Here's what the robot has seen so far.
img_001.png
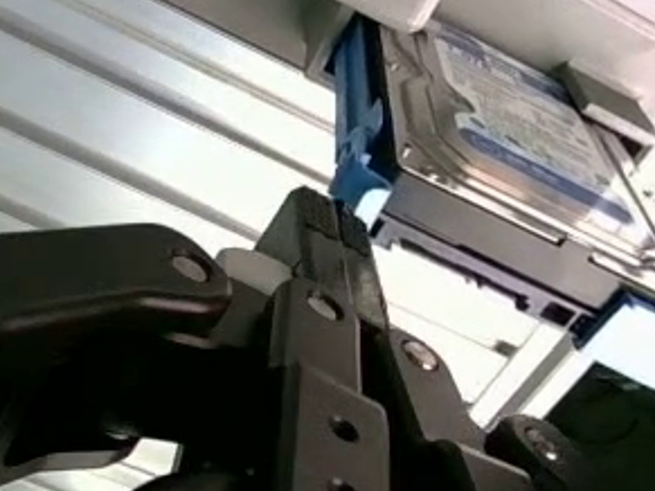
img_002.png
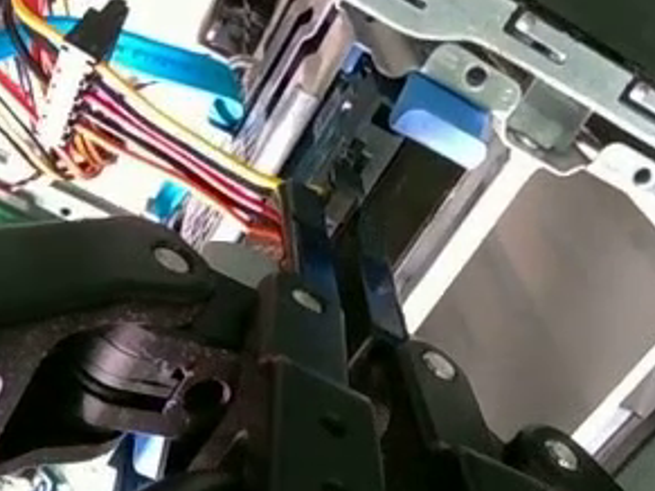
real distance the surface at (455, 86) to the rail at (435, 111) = 0.6 centimetres
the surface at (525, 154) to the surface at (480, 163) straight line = 0.9 centimetres
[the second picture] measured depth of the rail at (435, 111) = 15.1 centimetres
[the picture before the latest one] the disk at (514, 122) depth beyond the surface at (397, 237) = 5.6 centimetres
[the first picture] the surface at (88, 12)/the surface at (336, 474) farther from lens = the surface at (88, 12)
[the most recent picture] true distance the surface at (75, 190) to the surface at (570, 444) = 23.3 centimetres
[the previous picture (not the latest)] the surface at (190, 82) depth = 36.2 centimetres
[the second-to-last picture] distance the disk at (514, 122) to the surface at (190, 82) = 14.3 centimetres
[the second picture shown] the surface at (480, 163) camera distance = 16.7 centimetres
